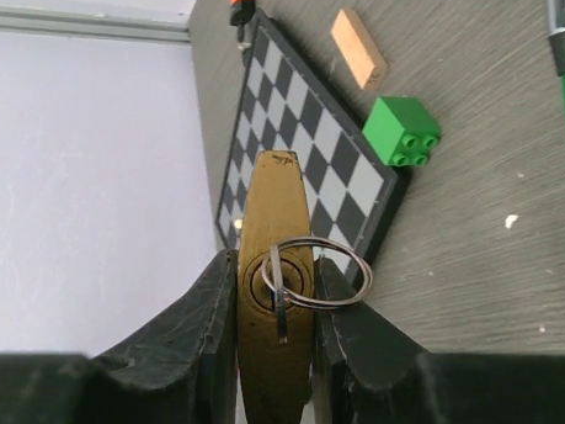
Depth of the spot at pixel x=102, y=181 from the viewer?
Its depth is about 885 mm.

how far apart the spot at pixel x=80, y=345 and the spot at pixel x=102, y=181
Looks like 264 mm.

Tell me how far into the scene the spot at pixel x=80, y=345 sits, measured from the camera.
That's 805 mm.

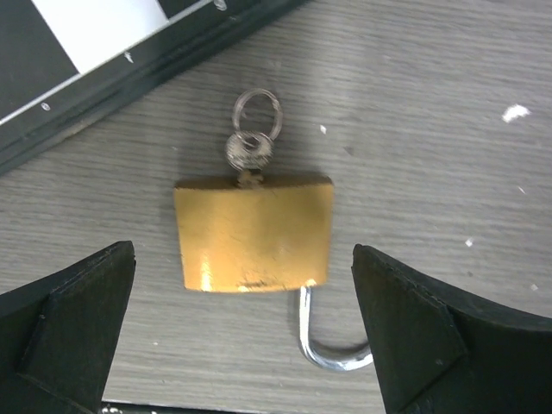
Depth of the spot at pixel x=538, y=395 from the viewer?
Its depth is about 61 mm.

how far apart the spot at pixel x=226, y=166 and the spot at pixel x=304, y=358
Looks like 118 mm.

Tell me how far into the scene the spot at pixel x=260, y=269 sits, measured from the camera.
That's 165 mm.

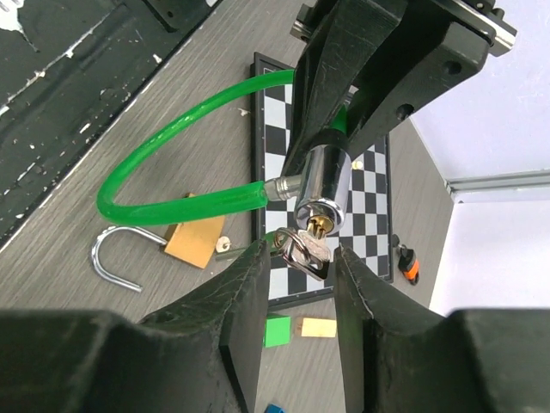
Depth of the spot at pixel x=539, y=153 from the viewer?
Its depth is about 772 mm.

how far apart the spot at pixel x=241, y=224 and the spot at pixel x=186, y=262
Looks like 83 mm.

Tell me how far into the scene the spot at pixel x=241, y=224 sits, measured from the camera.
That's 452 mm.

